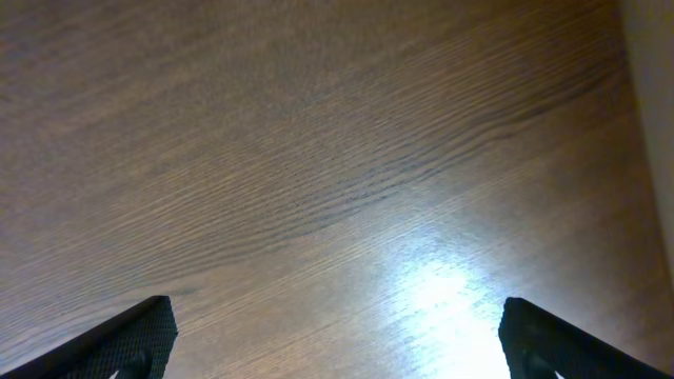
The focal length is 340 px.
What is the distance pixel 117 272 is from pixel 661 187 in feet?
1.421

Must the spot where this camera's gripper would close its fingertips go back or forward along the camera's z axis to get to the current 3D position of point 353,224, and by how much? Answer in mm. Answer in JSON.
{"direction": "forward", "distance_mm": 162}

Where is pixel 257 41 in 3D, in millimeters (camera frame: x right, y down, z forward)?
(-49, -95, 220)

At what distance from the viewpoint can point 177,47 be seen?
0.214 metres

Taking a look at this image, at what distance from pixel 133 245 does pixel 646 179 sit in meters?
0.409

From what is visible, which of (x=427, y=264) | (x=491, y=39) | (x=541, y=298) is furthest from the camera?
(x=541, y=298)

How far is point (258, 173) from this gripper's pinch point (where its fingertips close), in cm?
15.9

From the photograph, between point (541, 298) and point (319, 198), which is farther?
point (541, 298)

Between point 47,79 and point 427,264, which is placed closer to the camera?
point 47,79

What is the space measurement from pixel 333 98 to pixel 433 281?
6.51 inches

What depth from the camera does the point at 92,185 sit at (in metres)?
0.225

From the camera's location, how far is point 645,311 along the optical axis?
0.317 m

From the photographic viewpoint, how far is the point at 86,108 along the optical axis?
21.4cm

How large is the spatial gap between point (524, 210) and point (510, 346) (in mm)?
216

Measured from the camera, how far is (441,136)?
0.251 m

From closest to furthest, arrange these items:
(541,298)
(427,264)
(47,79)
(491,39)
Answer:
(47,79) < (491,39) < (427,264) < (541,298)

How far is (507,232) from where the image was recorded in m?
0.277

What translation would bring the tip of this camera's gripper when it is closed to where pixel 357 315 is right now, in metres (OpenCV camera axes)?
(0.019, 0.067, 0.179)

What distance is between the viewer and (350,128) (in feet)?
0.789

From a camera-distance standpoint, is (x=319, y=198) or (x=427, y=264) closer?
(x=319, y=198)

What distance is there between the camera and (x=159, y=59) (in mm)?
214

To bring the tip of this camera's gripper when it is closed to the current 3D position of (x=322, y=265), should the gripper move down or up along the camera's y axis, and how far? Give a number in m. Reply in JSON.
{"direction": "down", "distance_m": 0.024}

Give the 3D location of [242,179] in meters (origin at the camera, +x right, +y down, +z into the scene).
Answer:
(-0.063, -0.006, 0.238)

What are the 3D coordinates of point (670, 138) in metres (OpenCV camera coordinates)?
(0.257, -0.038, 0.260)

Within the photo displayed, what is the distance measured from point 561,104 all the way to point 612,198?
0.097 m

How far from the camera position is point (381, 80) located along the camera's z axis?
23.6 centimetres

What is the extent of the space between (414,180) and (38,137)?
0.252 metres
